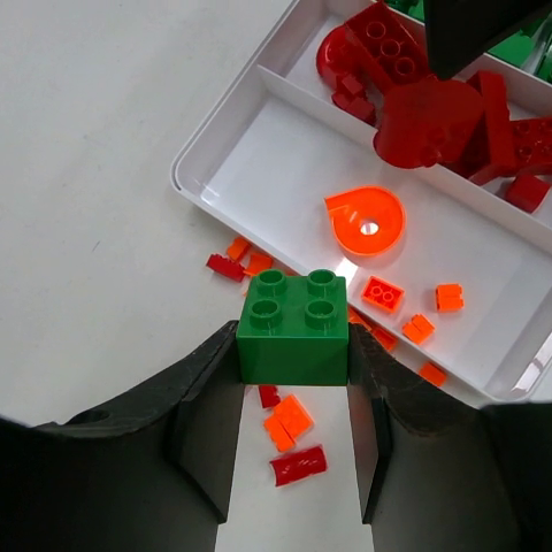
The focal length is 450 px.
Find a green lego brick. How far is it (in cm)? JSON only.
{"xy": [293, 324], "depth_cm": 13.3}
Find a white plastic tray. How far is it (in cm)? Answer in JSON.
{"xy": [276, 148], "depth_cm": 33.4}
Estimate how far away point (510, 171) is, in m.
0.29
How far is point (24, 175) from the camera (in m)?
0.38
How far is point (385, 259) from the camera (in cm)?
30.4
